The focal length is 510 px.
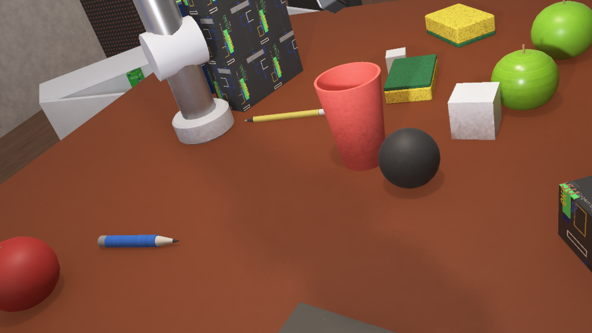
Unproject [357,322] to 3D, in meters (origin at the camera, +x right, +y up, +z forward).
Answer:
(0.045, -0.115, 0.379)

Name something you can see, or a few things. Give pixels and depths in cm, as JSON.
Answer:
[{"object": "sponge", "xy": [411, 79], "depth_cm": 70.1}, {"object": "ball", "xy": [409, 158], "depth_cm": 50.3}, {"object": "cup", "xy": [354, 111], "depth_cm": 54.4}, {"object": "marker", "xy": [134, 240], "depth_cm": 57.3}]

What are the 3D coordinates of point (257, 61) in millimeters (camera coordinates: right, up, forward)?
(-62, 168, 820)

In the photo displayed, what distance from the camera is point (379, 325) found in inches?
15.98

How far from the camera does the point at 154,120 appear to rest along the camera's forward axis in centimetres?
88.9

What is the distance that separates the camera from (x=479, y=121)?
573 mm

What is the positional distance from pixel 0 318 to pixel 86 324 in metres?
0.116

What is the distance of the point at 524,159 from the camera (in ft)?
1.754

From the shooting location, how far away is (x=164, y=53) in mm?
691

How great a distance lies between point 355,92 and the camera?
0.530 m

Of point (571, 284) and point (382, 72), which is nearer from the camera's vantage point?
point (571, 284)

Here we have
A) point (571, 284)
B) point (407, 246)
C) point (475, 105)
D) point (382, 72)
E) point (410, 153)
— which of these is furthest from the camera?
point (382, 72)

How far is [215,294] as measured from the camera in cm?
48.4

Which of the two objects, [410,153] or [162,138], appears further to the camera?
[162,138]

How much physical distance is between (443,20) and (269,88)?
1.016 feet

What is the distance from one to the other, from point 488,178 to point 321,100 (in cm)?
19.3

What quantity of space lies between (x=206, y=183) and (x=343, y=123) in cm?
21.0

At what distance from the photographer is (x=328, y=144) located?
0.666 meters
